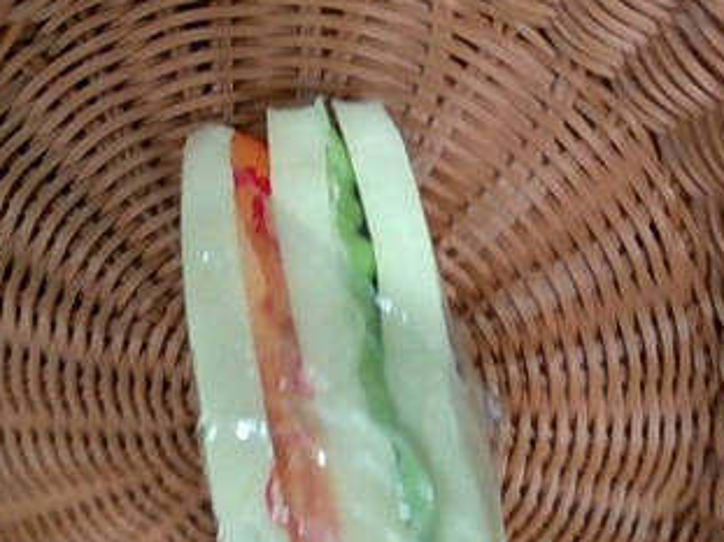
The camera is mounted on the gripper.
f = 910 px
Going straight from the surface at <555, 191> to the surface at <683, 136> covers 3.2 cm.
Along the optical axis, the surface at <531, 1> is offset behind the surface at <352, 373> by 2.6 cm.
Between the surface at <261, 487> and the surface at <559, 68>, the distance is 11.5 cm.
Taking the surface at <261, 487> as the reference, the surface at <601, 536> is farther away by 7.6 cm.
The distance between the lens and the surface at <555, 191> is 21.3 cm.
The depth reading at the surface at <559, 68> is 20.7 cm.
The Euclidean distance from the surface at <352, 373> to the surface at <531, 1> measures 9.1 cm.
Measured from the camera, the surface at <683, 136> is 20.0 cm away.
